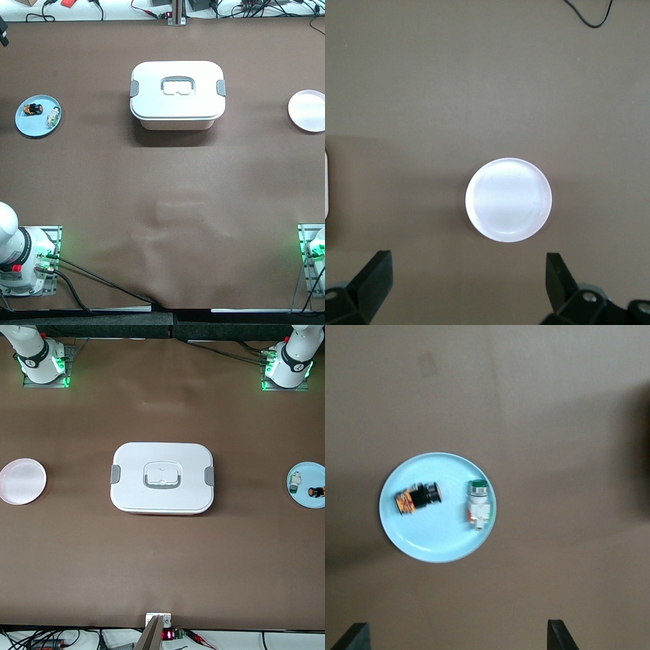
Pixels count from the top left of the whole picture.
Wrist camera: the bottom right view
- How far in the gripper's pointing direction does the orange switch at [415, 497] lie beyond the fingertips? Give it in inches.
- 12.2 inches
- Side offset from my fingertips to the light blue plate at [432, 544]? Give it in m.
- left: 0.073 metres
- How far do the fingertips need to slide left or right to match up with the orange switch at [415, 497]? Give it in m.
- left: 0.090 metres
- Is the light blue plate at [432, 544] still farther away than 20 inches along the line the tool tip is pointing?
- nope
